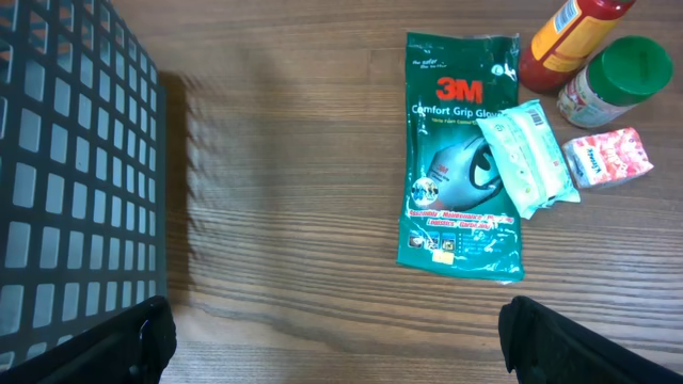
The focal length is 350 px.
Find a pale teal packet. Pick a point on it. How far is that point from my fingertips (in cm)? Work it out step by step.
Where the fingertips would meet: pixel (333, 315), depth: about 9.5 cm
Pale teal packet: pixel (530, 158), depth: about 37.1 cm
Ahead = object depth - fingertip depth = 37.1 - 9.5 = 27.6 cm
Right of the fingertips: about 21.0 cm
Down from the fingertips: about -7.1 cm
Total distance = sqrt(ahead^2 + right^2 + down^2) = sqrt(27.6^2 + 21.0^2 + (-7.1)^2) = 35.4 cm
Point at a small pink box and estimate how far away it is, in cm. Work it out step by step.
Pixel: (606, 158)
Edge pixels: (602, 133), (614, 183)
Span in pixels = sqrt((614 - 602)^2 + (183 - 133)^2) = 51 px
Physical span: about 5.8 cm
Distance from the camera = focal length * physical span / span in pixels = 350 * 5.8 / 51 = 39.8 cm
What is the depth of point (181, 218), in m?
0.42
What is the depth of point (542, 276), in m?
0.38
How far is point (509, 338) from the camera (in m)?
0.10
